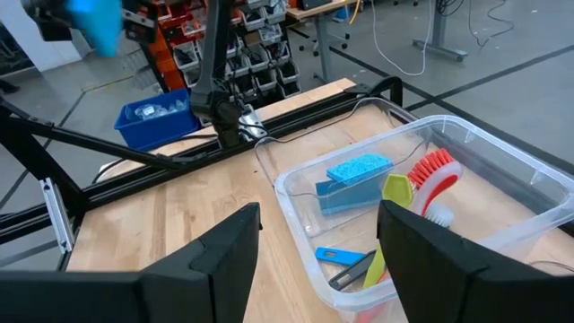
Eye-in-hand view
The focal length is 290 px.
| length of the light-blue sponge near 368,165 | 8.0cm. |
| the light-blue sponge near 368,165 width (real) | 3.2cm. |
| the light-blue sponge near 368,165 distance from lens | 39.4cm. |
